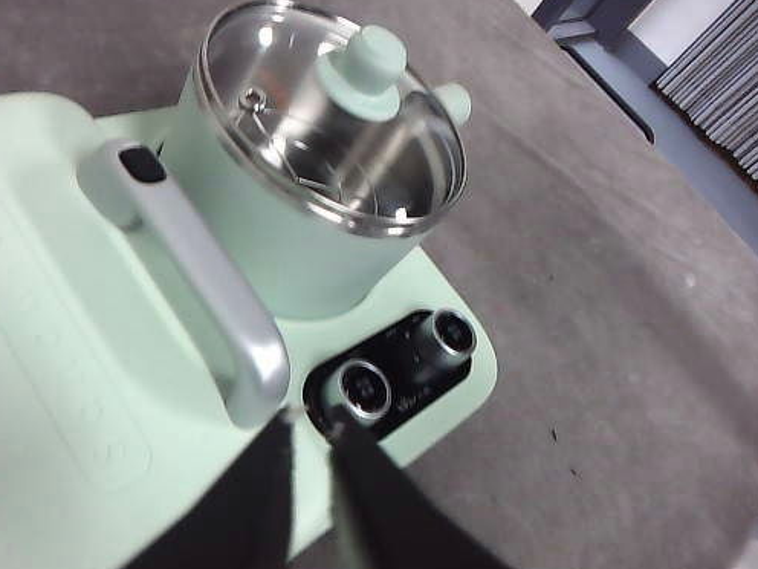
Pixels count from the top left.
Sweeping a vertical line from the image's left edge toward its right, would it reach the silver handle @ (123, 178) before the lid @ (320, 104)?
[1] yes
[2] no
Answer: [1] yes
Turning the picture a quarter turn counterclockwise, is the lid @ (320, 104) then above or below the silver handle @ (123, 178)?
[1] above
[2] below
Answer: [1] above
